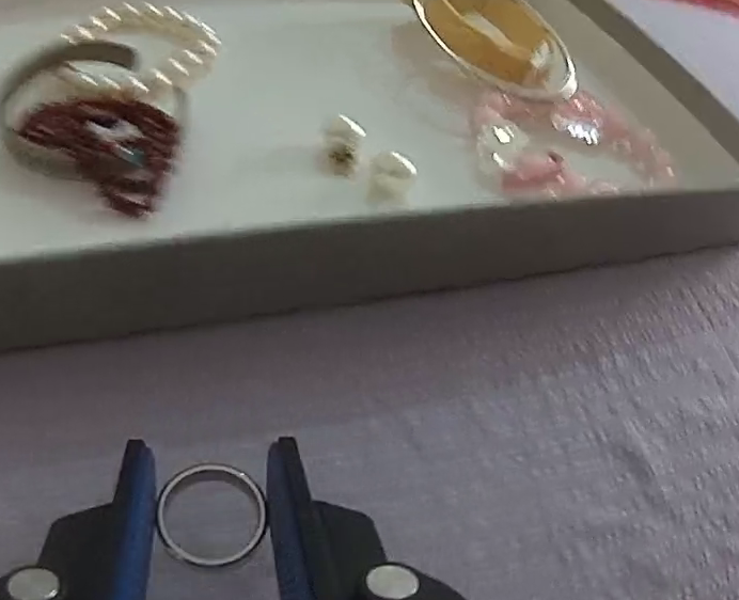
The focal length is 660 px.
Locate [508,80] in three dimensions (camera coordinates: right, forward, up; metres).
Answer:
(0.059, 0.252, 0.087)

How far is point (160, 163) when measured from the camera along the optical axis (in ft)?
0.606

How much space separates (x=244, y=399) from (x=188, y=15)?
0.180m

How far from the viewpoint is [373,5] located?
0.990 ft

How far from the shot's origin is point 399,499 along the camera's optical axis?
0.478ft

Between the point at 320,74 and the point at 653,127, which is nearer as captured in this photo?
the point at 320,74

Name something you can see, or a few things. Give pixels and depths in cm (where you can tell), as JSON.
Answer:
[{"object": "grey tray", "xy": [266, 295], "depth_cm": 16.0}, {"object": "silver ring", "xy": [209, 530]}]

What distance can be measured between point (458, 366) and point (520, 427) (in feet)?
0.077

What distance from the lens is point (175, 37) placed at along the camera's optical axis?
0.810 feet

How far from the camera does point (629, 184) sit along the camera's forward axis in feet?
0.795

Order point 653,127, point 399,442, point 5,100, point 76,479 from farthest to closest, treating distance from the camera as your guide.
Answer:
point 653,127
point 5,100
point 399,442
point 76,479

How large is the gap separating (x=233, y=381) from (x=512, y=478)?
2.87 inches

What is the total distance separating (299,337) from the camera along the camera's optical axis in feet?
0.551

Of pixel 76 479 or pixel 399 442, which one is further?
pixel 399 442

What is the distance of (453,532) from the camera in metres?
0.143

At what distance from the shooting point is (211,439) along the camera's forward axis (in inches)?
5.69

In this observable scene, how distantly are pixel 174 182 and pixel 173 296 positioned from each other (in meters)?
0.060

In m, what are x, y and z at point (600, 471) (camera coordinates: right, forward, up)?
(0.063, 0.162, -0.044)
